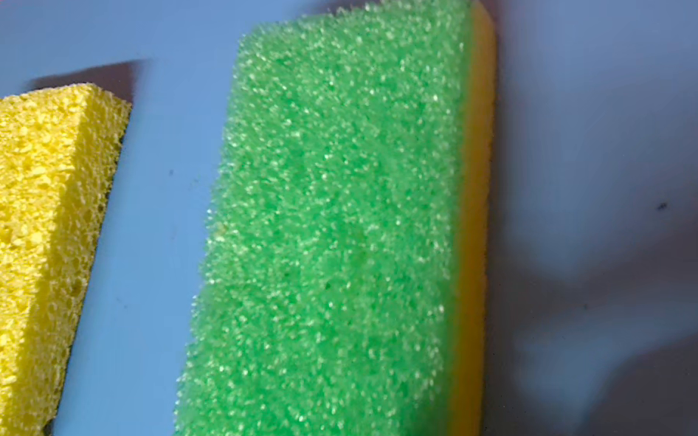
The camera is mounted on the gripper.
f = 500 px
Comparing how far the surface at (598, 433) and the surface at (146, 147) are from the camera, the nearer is the surface at (598, 433).
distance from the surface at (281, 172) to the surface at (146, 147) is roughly 9cm
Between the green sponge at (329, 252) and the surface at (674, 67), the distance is 9cm.
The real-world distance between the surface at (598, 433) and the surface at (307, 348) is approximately 6cm.
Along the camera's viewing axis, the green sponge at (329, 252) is 12cm out.
